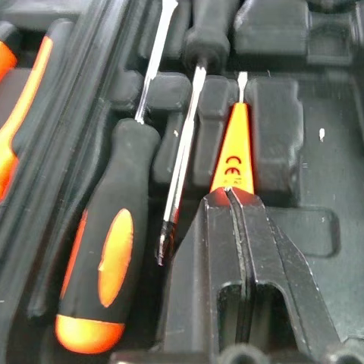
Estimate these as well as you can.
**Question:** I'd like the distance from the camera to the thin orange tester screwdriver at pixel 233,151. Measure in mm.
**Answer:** ~113mm

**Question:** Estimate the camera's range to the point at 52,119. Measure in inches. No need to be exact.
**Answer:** ~5in

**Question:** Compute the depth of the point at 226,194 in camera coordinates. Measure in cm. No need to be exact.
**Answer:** ~12cm

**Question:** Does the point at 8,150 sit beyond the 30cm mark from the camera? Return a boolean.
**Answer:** false

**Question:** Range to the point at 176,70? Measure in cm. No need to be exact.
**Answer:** ~15cm

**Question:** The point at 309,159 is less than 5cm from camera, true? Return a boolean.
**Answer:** false

